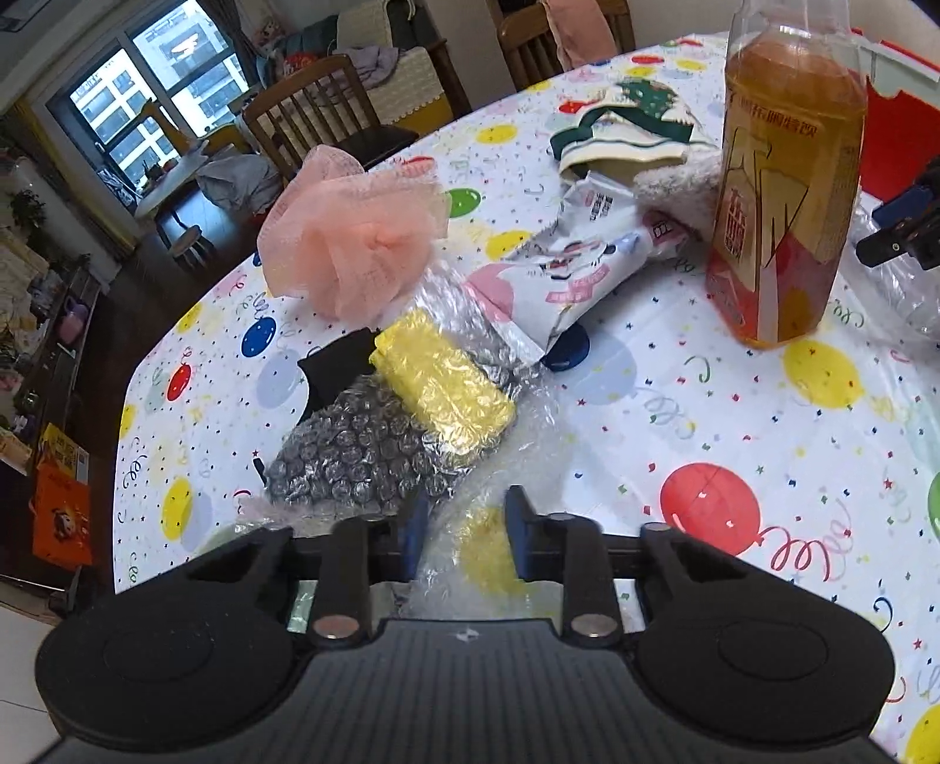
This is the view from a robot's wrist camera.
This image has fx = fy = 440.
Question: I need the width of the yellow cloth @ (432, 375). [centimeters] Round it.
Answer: 4

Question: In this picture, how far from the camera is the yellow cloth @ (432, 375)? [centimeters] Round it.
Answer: 22

